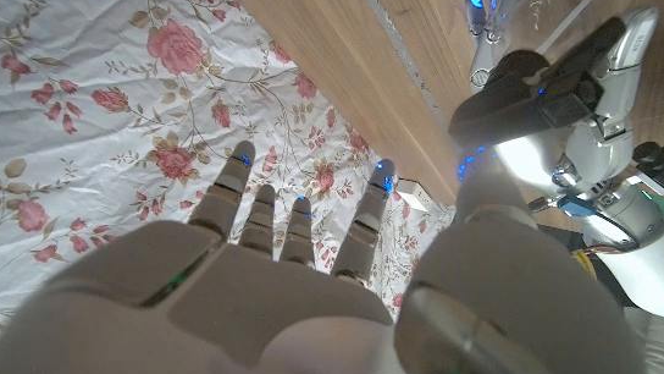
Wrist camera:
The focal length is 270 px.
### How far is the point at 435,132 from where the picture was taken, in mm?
about 606 mm

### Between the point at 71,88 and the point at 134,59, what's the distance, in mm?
about 93 mm

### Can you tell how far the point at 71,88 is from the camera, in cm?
about 38.5 cm

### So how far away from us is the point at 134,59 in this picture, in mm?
about 430 mm

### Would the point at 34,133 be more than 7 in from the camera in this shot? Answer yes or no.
yes

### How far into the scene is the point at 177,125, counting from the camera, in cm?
about 48.4 cm

